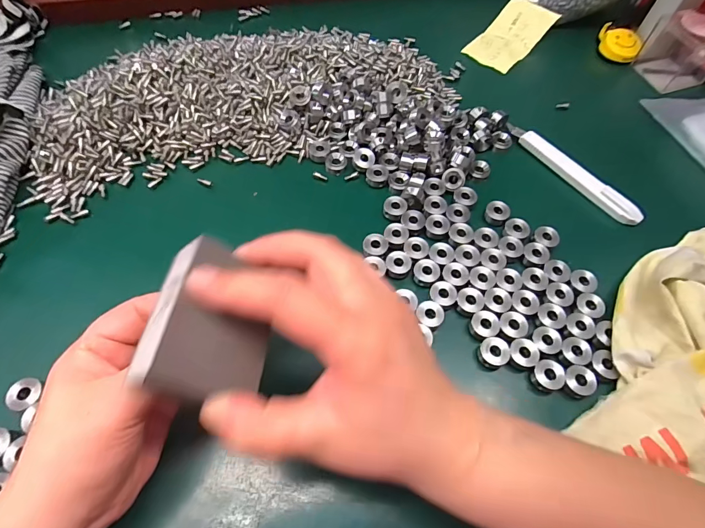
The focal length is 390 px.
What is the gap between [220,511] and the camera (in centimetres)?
22.4

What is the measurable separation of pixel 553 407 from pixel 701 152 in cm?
30.5

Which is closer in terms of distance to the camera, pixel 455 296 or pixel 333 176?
pixel 455 296

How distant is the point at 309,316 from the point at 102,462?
0.377 feet

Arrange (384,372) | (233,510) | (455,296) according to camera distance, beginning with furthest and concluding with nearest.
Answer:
(455,296) → (233,510) → (384,372)

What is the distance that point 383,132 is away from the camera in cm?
36.8

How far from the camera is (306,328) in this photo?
0.16 m

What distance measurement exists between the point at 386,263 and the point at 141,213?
0.21m

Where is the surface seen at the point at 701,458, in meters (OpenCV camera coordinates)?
(0.205, 0.114, 0.231)

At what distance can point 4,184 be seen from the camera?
31.8cm

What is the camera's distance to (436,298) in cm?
28.8

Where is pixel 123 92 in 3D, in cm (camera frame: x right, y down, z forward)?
(-21.5, -16.1, 36.9)

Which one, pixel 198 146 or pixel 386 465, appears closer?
pixel 386 465

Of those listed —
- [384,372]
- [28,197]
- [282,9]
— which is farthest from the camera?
[282,9]

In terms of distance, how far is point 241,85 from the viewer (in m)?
0.38

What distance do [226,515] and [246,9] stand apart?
1.711 feet

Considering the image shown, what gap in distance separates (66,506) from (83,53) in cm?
50.7

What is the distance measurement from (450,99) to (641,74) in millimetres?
235

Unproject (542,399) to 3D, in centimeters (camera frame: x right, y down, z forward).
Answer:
(12.6, 9.0, 26.1)

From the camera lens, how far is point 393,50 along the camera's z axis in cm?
43.2

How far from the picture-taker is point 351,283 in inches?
7.04

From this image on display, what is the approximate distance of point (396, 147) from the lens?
0.36 metres

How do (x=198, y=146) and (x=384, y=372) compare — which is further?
(x=198, y=146)
